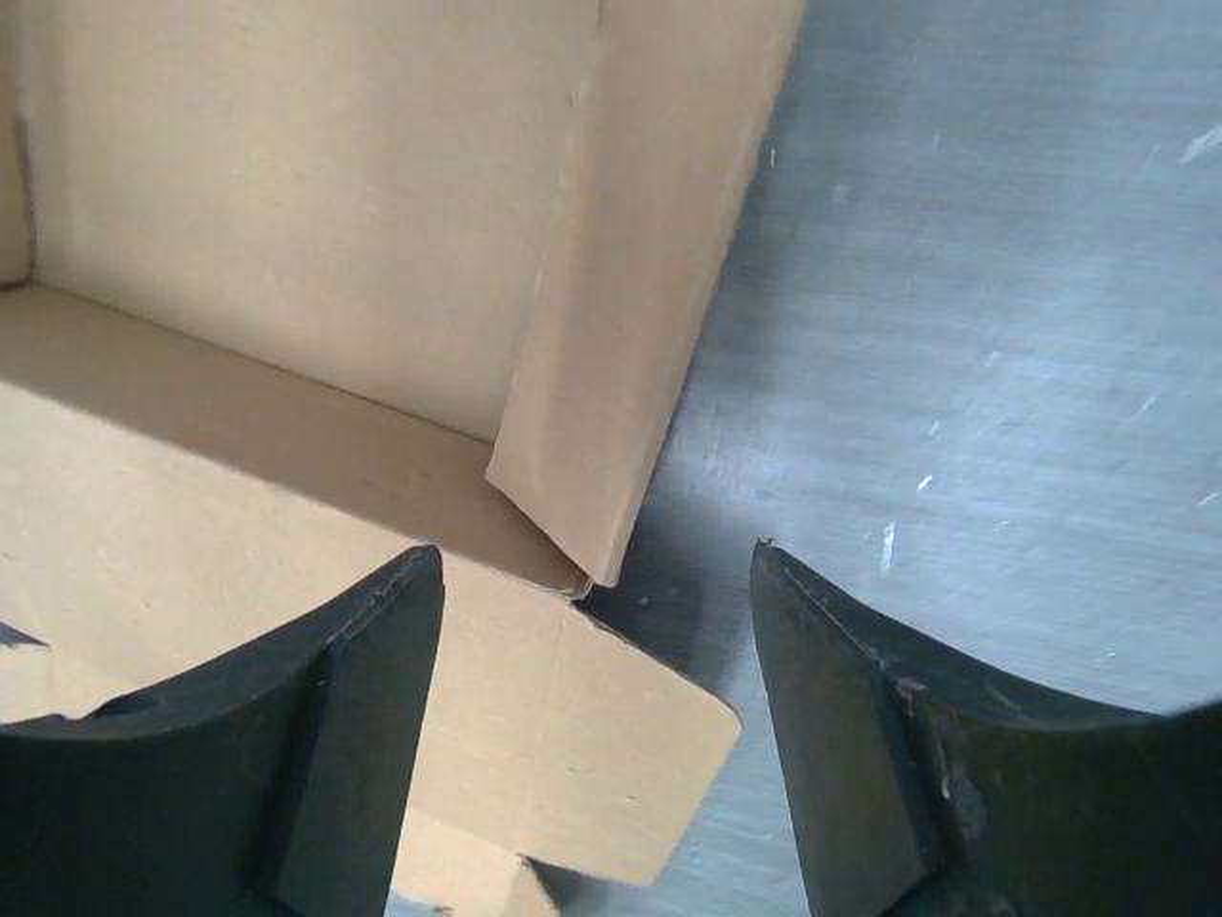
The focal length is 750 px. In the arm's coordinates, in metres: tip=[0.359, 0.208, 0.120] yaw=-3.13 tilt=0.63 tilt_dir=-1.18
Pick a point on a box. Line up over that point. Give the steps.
Box: pixel (358, 268)
Spot straight below the gripper: (633, 494)
Gap right in the image: about -0.108 m
Gap up in the image: about 0.052 m
Image right, in the arm's axes = (cos(yaw), sin(yaw)) = (cos(-3.13), sin(-3.13)) = (-1.000, -0.012)
Image up, in the arm's axes = (-sin(yaw), cos(yaw)) = (0.012, -1.000)
Move = gap right * image right + gap up * image up = -0.108 * (-1.000, -0.012) + 0.052 * (0.012, -1.000) = (0.109, -0.051) m
Target = tip + move = (0.359, 0.208) + (0.109, -0.051) = (0.468, 0.157) m
Length of the move = sqrt(0.109^2 + (-0.051)^2) = 0.120 m
Lined up already (within 0.02 m)? 0.120 >= 0.02, so no
